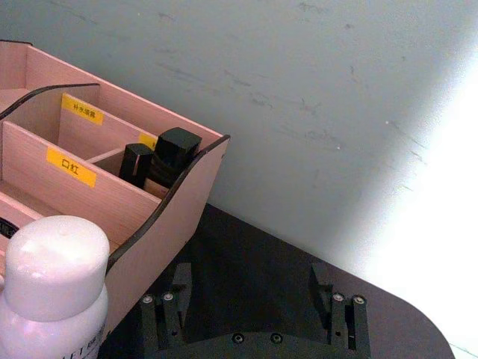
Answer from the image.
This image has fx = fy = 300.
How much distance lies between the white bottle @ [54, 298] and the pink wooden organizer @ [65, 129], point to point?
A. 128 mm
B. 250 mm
B
